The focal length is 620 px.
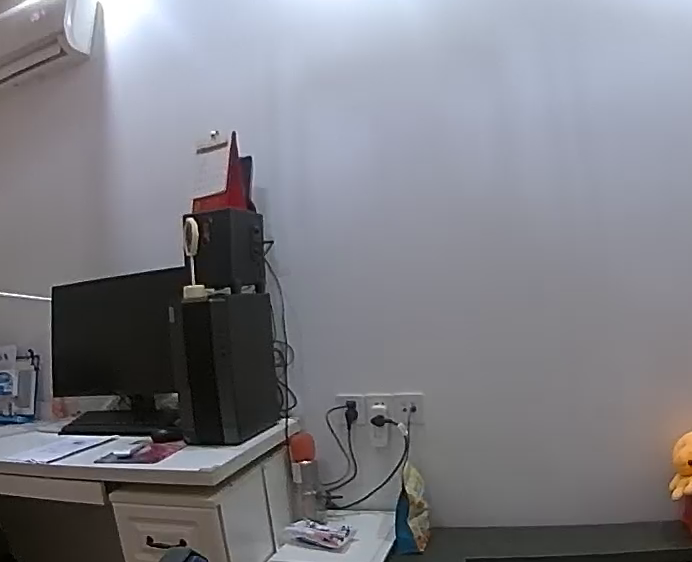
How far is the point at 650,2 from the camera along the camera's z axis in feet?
4.878

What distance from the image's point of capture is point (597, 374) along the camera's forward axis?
1.489 meters

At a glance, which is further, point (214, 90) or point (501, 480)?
point (214, 90)

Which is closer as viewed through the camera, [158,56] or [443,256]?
[443,256]

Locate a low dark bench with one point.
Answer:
(581, 547)

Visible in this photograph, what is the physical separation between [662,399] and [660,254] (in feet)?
1.267

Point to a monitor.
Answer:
(116, 337)

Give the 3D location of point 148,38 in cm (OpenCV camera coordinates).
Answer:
(-70.5, -84.3, 194.7)

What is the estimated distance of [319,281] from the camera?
5.630 ft

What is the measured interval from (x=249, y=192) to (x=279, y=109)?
1.008 ft

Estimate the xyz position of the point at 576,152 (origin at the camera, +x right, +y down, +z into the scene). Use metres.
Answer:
(0.592, -0.355, 1.530)

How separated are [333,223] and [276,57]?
0.563 metres

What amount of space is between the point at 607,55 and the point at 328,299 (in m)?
1.029

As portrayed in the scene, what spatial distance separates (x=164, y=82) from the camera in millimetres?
1913

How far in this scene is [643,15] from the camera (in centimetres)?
149.2

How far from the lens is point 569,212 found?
152.8 cm

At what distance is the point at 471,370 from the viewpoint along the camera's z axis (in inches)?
62.44

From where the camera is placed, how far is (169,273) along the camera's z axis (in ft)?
5.534
